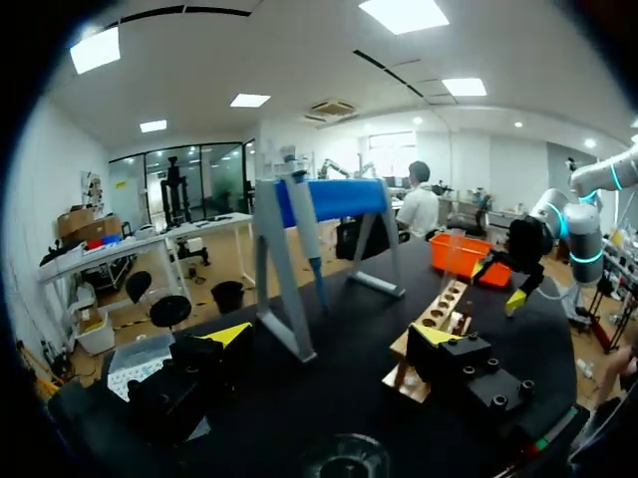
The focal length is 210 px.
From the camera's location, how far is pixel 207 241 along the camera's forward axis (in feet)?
12.284

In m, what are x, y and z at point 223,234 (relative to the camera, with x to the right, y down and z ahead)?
(-2.296, -0.327, 4.197)

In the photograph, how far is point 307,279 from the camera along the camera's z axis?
7.331ft

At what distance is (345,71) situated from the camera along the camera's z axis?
2106 millimetres

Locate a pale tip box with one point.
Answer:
[140,354]

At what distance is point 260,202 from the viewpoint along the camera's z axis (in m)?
0.264

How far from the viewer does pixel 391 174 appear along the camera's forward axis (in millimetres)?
5703

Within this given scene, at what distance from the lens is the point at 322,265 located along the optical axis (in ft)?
8.492

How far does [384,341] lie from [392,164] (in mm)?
6106

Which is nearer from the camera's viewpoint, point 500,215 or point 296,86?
point 500,215

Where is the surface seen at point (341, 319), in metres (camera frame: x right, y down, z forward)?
(0.024, 0.141, 0.411)

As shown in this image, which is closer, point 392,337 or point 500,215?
point 392,337

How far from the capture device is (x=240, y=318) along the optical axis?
15.85 inches

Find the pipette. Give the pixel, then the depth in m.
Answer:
(304, 223), 0.273 m

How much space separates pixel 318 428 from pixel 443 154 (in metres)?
5.727

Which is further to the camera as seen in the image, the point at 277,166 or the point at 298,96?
the point at 277,166

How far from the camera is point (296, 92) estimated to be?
279.9cm

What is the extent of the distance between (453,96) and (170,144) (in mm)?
6198

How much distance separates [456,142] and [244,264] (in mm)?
5265
